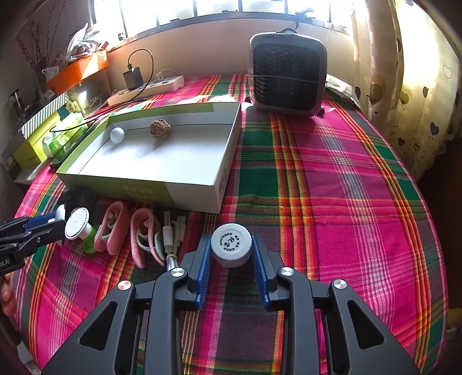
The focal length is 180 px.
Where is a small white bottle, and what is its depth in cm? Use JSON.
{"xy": [231, 244], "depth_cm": 10.9}
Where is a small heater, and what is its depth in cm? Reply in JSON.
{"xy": [288, 74], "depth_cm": 19.5}
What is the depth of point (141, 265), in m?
0.11
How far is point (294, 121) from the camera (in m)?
0.24
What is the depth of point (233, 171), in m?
0.18
